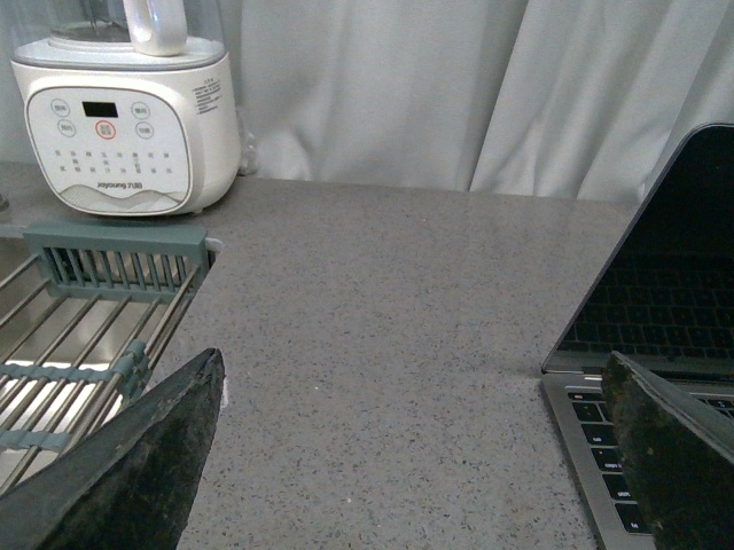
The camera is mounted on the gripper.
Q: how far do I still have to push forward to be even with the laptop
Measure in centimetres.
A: about 17.9 centimetres
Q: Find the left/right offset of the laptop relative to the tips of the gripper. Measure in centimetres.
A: right: 20.0 centimetres
